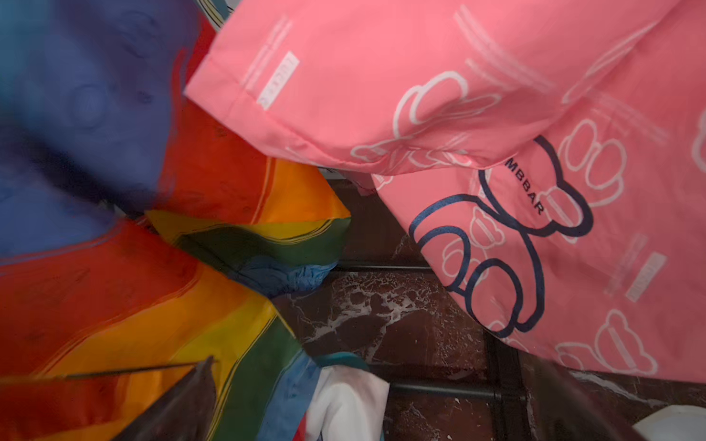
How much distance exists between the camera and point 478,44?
0.097 m

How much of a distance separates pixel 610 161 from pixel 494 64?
0.294ft

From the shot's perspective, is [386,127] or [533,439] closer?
[386,127]

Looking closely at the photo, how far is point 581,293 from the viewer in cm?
18.3

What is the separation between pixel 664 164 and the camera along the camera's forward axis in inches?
4.92

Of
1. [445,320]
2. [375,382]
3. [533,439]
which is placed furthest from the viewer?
[445,320]

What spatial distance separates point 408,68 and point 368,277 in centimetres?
46.4

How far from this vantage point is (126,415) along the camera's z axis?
0.149m

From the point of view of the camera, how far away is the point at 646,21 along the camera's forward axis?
9.3 cm

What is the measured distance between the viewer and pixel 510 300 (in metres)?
0.238

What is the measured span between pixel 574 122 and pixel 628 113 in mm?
24

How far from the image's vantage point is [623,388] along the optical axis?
385mm

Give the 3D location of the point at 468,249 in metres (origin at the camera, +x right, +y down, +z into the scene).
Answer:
(0.097, 0.022, 0.265)

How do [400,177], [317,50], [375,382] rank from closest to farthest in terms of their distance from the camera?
[317,50] < [400,177] < [375,382]

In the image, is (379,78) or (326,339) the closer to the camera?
(379,78)

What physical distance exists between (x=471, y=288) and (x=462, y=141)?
16.0cm

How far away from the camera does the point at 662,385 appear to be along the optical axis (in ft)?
1.238

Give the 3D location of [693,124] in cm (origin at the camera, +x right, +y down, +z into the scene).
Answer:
(13.1, -3.4, 11.2)

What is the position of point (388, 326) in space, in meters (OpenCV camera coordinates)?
(0.055, 0.147, 0.495)

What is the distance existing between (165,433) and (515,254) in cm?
21.7

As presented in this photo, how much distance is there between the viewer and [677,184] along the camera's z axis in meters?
0.123

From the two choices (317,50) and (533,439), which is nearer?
(317,50)

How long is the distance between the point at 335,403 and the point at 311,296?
0.226 m
